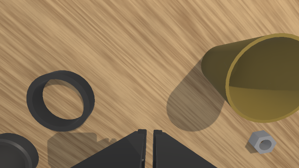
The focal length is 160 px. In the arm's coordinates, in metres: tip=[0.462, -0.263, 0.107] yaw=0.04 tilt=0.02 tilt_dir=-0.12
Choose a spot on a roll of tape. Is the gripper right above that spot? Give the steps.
Roll of tape: at (44, 112)
Going straight down, the gripper lands at: (149, 83)
Error right in the picture ≈ -0.168 m
Error up in the picture ≈ -0.049 m
Picture right, in the arm's axes = (cos(yaw), sin(yaw)) = (cos(0.04), sin(0.04)) = (0.999, 0.040)
Picture up, in the arm's axes = (-sin(yaw), cos(yaw)) = (-0.040, 0.999)
Move = error right · picture right + error up · picture up = -0.168 · (0.999, 0.040) + (-0.049) · (-0.040, 0.999) = (-0.166, -0.056) m
New position = tip + move = (0.462, -0.263) + (-0.166, -0.056) = (0.296, -0.319) m
Length of the move = √((-0.166)² + (-0.056)²) = 0.175 m
Lined up (within 0.02 m)? 0.175 ≥ 0.02, so no
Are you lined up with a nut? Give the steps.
Nut: at (263, 145)
Going straight down, the gripper lands at: (149, 83)
Error right in the picture ≈ 0.200 m
Error up in the picture ≈ -0.103 m
Picture right, in the arm's axes = (cos(yaw), sin(yaw)) = (cos(0.04), sin(0.04)) = (0.999, 0.040)
Picture up, in the arm's axes = (-sin(yaw), cos(yaw)) = (-0.040, 0.999)
Move = error right · picture right + error up · picture up = 0.200 · (0.999, 0.040) + (-0.103) · (-0.040, 0.999) = (0.204, -0.095) m
New position = tip + move = (0.462, -0.263) + (0.204, -0.095) = (0.666, -0.358) m
Length of the move = √(0.204² + (-0.095)²) = 0.225 m
Lined up (within 0.02 m)? 0.225 ≥ 0.02, so no
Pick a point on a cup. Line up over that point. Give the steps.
Cup: at (257, 76)
Going straight down, the gripper lands at: (149, 83)
Error right in the picture ≈ 0.136 m
Error up in the picture ≈ 0.026 m
Picture right, in the arm's axes = (cos(yaw), sin(yaw)) = (cos(0.04), sin(0.04)) = (0.999, 0.040)
Picture up, in the arm's axes = (-sin(yaw), cos(yaw)) = (-0.040, 0.999)
Move = error right · picture right + error up · picture up = 0.136 · (0.999, 0.040) + 0.026 · (-0.040, 0.999) = (0.135, 0.031) m
New position = tip + move = (0.462, -0.263) + (0.135, 0.031) = (0.597, -0.232) m
Length of the move = √(0.135² + 0.031²) = 0.139 m
Lined up before moving (within 0.02 m)? 0.139 ≥ 0.02, so no
